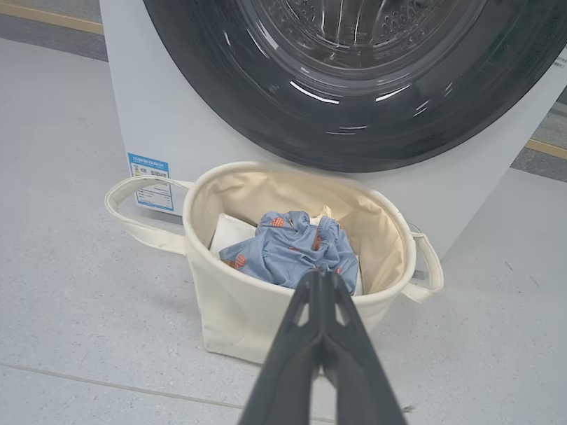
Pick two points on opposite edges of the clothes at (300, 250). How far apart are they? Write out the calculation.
True size ≈ 15.3 cm
Edge pixels: (249, 239), (359, 263)
Apparent size = √((359 − 249)² + (263 − 239)²) = 113 px
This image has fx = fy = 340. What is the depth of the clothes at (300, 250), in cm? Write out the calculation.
Distance from the camera = focal length × true size ÷ apparent size = 340 × 15.3 ÷ 113 = 46.0 cm
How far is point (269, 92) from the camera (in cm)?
44.8
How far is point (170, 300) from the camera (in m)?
0.573
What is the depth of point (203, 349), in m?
0.529
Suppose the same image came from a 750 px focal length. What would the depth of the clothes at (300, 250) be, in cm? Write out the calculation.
Distance from the camera = focal length × true size ÷ apparent size = 750 × 15.3 ÷ 113 = 101.5 cm
